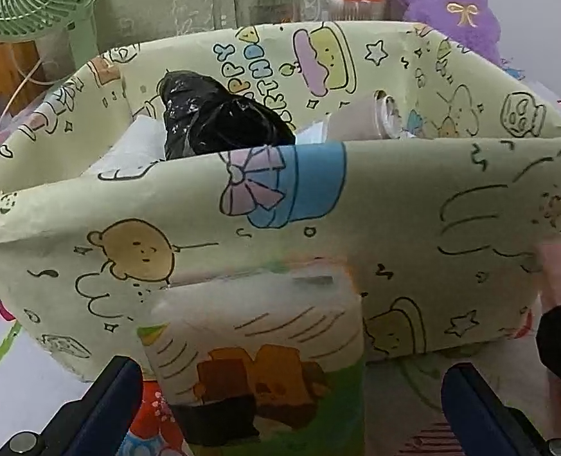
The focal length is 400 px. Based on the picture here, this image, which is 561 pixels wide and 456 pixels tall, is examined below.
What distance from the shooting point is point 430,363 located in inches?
5.79

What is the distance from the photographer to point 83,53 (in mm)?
427

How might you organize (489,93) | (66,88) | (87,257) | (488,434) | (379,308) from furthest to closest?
(66,88) → (489,93) → (379,308) → (87,257) → (488,434)

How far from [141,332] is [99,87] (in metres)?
0.159

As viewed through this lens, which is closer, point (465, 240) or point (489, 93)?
point (465, 240)

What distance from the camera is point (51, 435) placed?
0.227ft

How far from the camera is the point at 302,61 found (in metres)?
0.209

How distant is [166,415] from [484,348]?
0.447 ft

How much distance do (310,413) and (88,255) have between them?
0.070 m

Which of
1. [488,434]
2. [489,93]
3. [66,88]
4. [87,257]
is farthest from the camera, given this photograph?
[66,88]

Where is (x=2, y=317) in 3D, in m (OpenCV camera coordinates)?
(-0.163, 0.049, 0.185)

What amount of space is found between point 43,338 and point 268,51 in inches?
7.07

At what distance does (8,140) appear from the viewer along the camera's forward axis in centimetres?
11.9

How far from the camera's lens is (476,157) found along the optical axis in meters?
0.085

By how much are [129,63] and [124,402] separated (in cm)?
18.3

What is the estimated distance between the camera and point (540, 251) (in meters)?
0.107

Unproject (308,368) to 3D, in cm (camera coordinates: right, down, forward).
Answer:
(0.6, 3.3, 8.8)

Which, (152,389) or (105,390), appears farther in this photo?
(152,389)

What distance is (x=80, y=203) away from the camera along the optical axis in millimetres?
84

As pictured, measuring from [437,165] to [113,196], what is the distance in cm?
7.4

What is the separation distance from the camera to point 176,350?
0.278 feet

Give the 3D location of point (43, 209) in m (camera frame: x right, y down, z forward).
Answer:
(-0.057, -0.005, 0.084)

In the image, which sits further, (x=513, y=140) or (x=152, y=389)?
(x=152, y=389)
